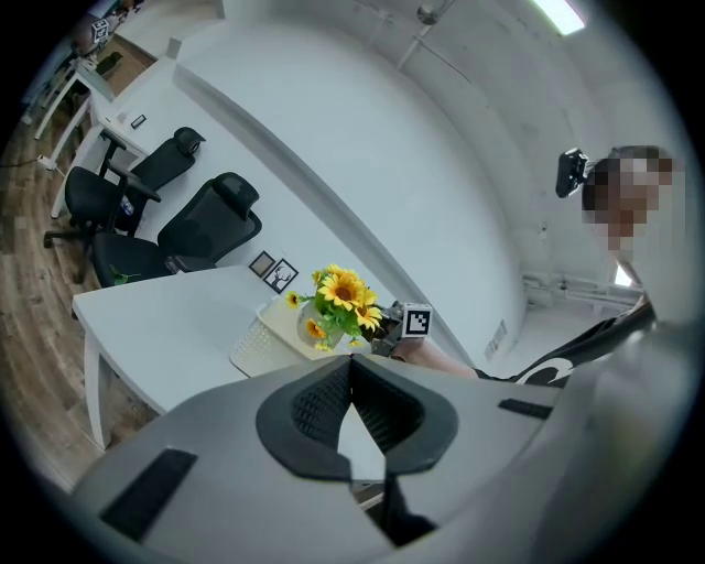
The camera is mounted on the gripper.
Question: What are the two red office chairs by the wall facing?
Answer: The office chairs are black, not red.

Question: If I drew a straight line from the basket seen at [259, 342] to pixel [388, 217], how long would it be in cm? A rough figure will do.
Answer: 103 centimeters

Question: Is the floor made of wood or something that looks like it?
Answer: Yes, the floor has a brown wood-plank look.

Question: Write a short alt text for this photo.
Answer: Fisheye view past a black gripper of a bunch of yellow sunflowers by a white table, with a person at the right whose face is pixelated.

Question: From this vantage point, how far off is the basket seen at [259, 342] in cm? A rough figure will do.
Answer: 31 centimeters

